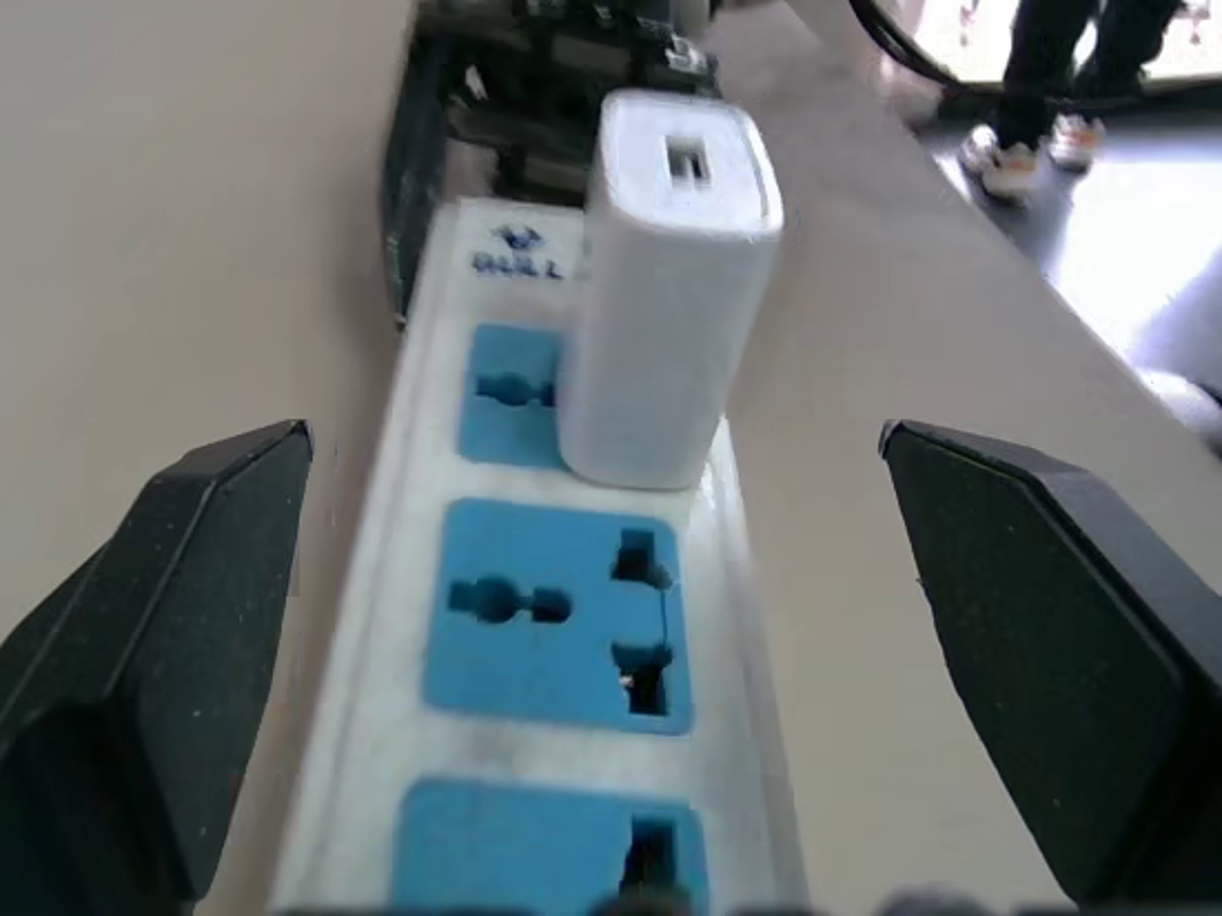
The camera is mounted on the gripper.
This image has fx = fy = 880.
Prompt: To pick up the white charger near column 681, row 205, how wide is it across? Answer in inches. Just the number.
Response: 0.9

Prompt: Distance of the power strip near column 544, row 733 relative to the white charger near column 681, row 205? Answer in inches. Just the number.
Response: 2.6

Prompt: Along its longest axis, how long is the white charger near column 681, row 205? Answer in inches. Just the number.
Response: 2.3

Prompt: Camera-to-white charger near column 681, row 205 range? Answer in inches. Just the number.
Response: 4.3

